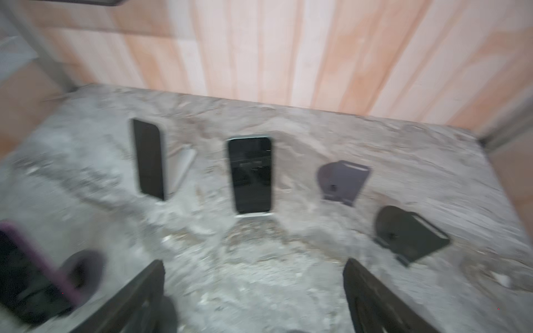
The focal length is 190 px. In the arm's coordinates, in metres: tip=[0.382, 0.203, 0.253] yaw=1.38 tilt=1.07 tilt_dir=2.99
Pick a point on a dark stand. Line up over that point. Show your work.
Dark stand: at (409, 233)
Going straight down, the gripper lands at: (260, 290)
Gap right in the picture ≈ 0.224 m
Gap up in the picture ≈ 0.063 m
Picture right, in the arm's axes = (cos(yaw), sin(yaw)) = (cos(1.38), sin(1.38)) = (0.190, 0.982)
Picture up, in the arm's axes = (-sin(yaw), cos(yaw)) = (-0.982, 0.190)
Move = gap right × picture right + gap up × picture up = 0.224 × (0.190, 0.982) + 0.063 × (-0.982, 0.190) = (-0.019, 0.232) m
New position = tip + move = (0.382, 0.203) + (-0.019, 0.232) = (0.363, 0.435) m
Distance to move = √((-0.019)² + 0.232²) = 0.233 m
Lined up to begin with (within 0.02 m)? 0.233 ≥ 0.02, so no
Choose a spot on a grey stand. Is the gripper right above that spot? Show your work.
Grey stand: at (343, 182)
Going straight down, the gripper lands at: (260, 290)
Gap right in the picture ≈ 0.151 m
Gap up in the picture ≈ 0.148 m
Picture right, in the arm's axes = (cos(yaw), sin(yaw)) = (cos(1.38), sin(1.38)) = (0.190, 0.982)
Picture up, in the arm's axes = (-sin(yaw), cos(yaw)) = (-0.982, 0.190)
Move = gap right × picture right + gap up × picture up = 0.151 × (0.190, 0.982) + 0.148 × (-0.982, 0.190) = (-0.117, 0.176) m
New position = tip + move = (0.382, 0.203) + (-0.117, 0.176) = (0.265, 0.379) m
Distance to move = √((-0.117)² + 0.176²) = 0.211 m
Lined up (within 0.02 m)? 0.211 ≥ 0.02, so no
